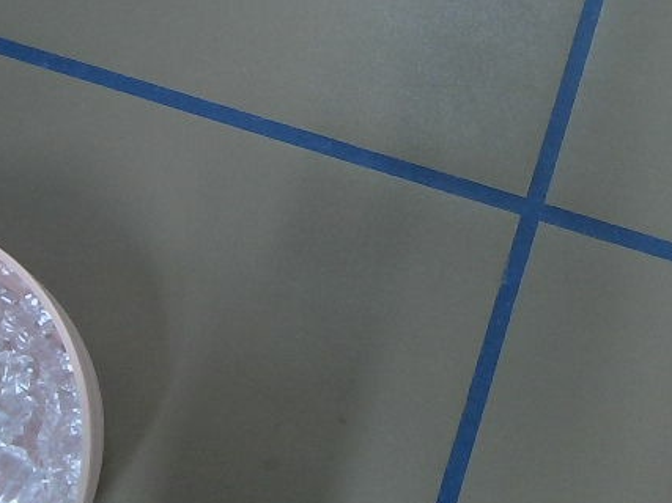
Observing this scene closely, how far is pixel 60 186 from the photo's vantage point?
1.335 ft

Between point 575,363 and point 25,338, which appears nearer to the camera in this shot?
point 25,338

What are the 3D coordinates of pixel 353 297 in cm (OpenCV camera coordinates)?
(0.9, 2.5, 39.4)

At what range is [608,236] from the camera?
397 mm

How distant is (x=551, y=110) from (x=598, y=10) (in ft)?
0.224

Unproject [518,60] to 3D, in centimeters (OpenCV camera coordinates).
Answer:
(10.4, -10.9, 41.3)

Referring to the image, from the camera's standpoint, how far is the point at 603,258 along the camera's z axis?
39.5 cm

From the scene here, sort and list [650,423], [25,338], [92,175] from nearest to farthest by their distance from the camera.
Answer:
[25,338] → [650,423] → [92,175]

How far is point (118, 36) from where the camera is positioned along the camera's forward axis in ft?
1.380

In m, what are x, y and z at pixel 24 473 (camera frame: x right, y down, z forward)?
(-0.148, 0.106, 0.347)

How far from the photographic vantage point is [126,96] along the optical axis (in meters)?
0.415

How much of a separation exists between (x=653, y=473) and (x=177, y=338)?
0.840 feet

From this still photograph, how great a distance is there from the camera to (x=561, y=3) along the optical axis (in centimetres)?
41.8

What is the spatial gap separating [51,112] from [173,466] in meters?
0.210

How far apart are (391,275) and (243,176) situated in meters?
0.099

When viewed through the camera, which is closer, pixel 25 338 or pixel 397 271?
pixel 25 338

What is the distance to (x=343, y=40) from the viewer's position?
41.7 cm

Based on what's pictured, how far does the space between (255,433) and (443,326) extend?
0.114 meters

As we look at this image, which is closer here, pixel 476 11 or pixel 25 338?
pixel 25 338

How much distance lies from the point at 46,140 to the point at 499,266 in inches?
10.41

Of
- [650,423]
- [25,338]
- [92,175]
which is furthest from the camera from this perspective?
[92,175]

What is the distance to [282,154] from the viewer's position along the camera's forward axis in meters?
0.407

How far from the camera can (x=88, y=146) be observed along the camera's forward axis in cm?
41.0
